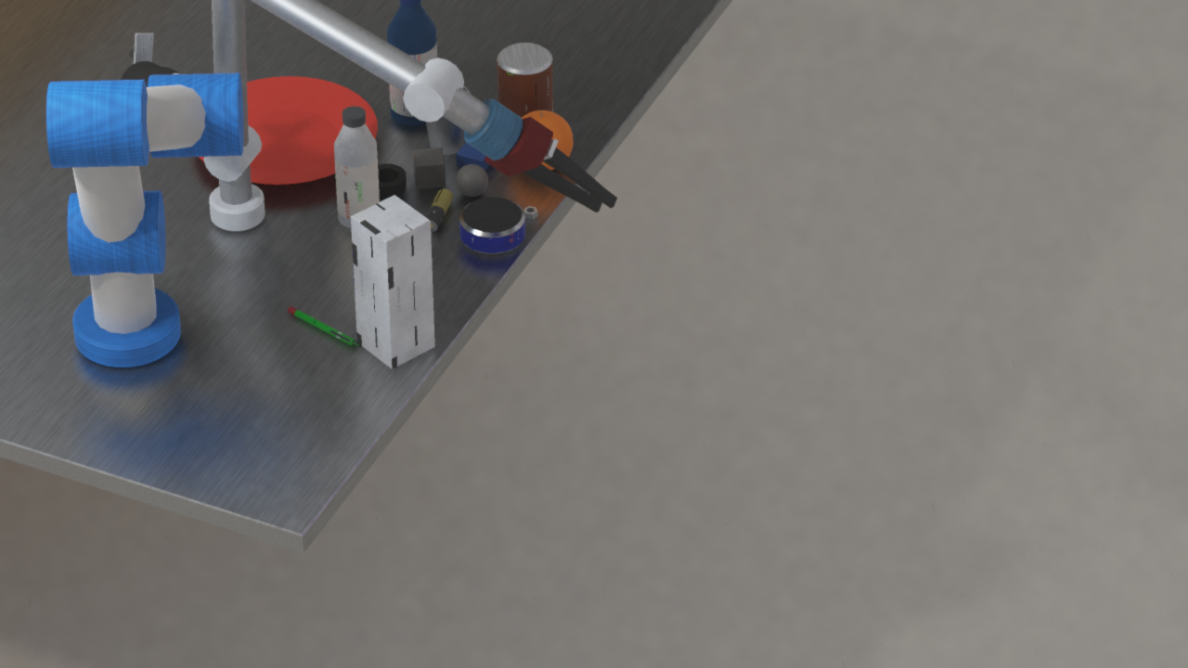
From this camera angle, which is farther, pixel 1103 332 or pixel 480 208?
pixel 1103 332

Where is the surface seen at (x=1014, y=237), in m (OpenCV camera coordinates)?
(0.708, -0.163, 5.710)

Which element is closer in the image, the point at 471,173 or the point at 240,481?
the point at 240,481

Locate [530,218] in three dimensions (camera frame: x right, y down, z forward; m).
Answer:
(-0.083, -0.151, 4.431)

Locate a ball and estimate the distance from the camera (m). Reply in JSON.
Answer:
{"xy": [471, 180], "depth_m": 4.440}

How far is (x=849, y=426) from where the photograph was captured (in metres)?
5.32

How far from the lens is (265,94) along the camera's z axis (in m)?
4.63

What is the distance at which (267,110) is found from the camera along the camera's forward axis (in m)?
4.62

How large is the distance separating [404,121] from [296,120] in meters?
0.15

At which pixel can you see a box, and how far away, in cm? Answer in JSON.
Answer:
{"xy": [393, 281], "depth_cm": 410.8}

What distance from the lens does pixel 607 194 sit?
4161mm

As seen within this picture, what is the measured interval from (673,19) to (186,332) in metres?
0.95

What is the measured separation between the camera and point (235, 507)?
13.081 ft

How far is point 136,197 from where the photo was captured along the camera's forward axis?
405.2cm

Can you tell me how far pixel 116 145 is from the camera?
392.3 cm

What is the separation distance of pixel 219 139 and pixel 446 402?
4.383 ft

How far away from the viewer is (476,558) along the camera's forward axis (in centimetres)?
508.3

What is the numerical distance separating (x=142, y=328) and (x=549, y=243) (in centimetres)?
158.3

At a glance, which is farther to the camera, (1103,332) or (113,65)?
(1103,332)
